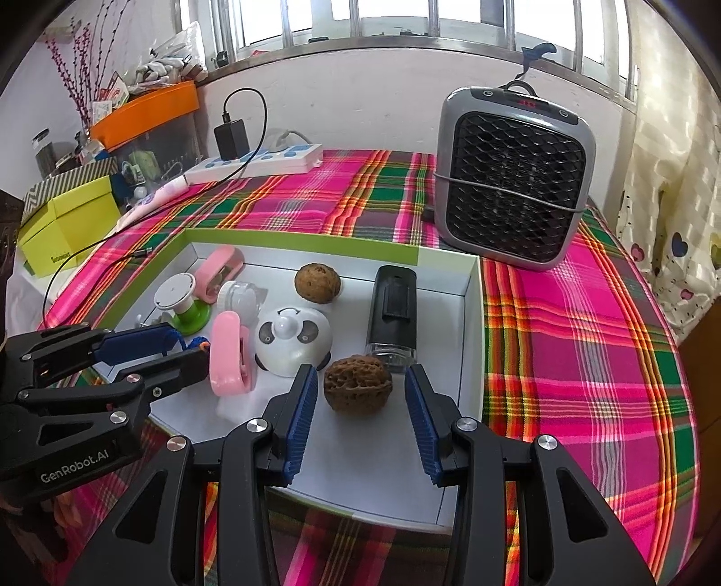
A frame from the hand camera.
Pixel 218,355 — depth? Looks like 131 millimeters.
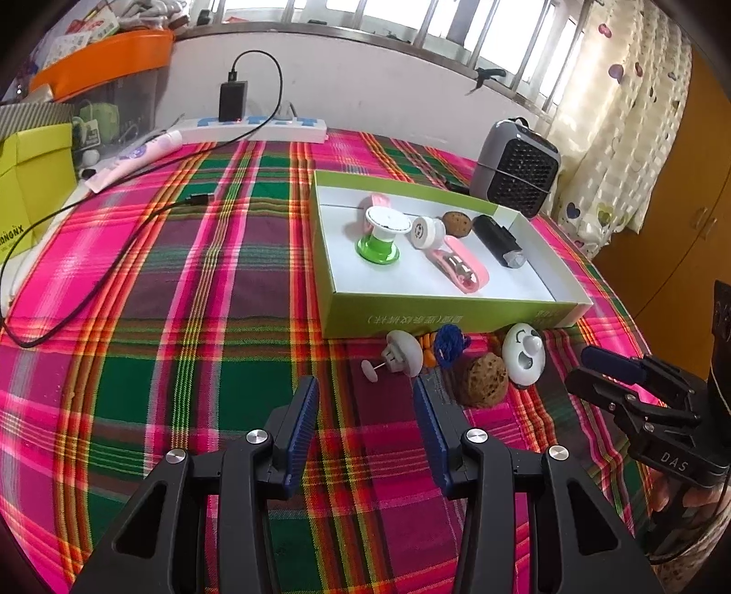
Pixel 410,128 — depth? Looks like 534 millimeters.
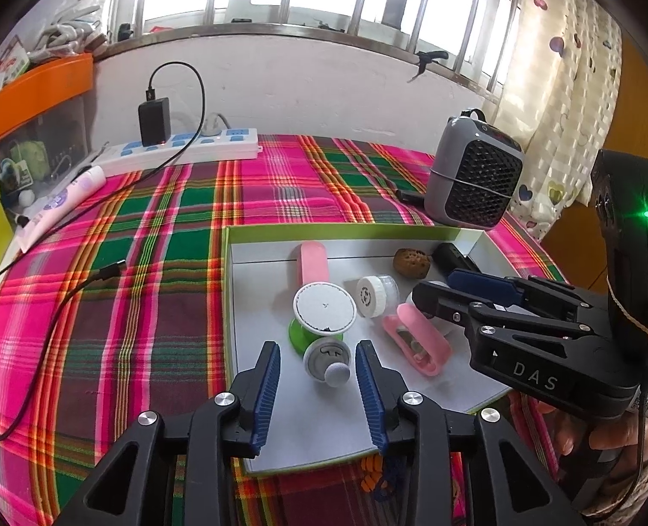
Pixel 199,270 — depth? Looks like 178 millimeters.
